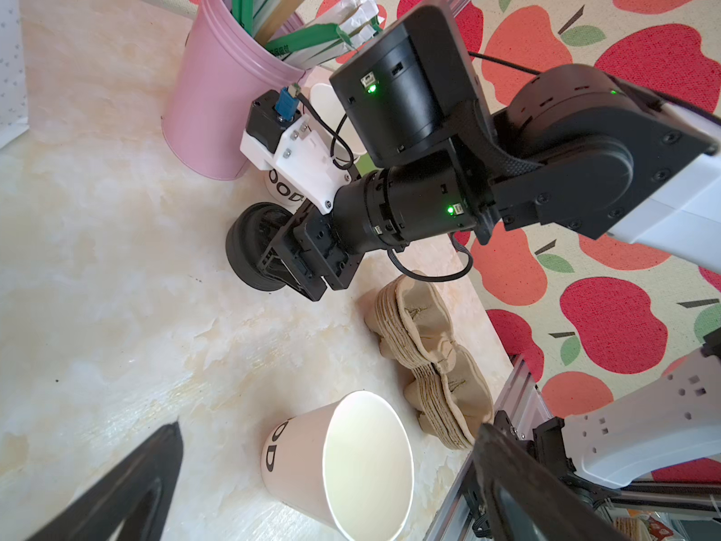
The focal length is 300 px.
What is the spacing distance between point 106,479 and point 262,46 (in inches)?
11.08

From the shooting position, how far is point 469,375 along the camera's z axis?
17.27 inches

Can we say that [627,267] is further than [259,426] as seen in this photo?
Yes

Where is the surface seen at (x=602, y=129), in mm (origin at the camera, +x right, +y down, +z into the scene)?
(112, -62, 155)

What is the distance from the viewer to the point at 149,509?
7.6 centimetres

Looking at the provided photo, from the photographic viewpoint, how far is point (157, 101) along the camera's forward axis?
1.043ft

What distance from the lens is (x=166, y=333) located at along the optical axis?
24.7cm

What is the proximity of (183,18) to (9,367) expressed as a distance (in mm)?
448

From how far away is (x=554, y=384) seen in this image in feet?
2.436

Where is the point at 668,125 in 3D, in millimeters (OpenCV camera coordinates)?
(135, -60, 150)

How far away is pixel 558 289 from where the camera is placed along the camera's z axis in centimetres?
69.8

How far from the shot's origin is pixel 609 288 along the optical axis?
649 mm

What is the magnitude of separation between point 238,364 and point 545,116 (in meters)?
0.290

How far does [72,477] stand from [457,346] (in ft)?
1.331

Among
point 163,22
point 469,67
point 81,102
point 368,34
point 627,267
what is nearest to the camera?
point 469,67

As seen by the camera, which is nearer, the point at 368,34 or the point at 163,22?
the point at 368,34

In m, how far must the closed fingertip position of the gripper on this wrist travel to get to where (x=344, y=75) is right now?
0.161

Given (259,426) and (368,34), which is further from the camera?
(259,426)

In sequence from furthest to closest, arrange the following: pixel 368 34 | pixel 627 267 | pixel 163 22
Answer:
pixel 627 267 → pixel 163 22 → pixel 368 34

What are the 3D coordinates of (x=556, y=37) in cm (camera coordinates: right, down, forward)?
(36.8, -41.5, 61.4)

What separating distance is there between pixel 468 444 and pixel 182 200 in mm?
414

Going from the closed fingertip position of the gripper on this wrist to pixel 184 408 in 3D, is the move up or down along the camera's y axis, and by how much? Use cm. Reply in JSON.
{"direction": "down", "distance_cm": 5.8}

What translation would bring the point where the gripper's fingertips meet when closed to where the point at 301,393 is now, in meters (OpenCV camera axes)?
(-0.053, 0.074, 0.226)

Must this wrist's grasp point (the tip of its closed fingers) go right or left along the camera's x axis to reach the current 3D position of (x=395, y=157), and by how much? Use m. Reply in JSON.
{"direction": "right", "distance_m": 0.032}

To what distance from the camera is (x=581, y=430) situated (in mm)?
401

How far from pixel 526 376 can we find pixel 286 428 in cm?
66.0

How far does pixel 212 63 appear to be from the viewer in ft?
0.785
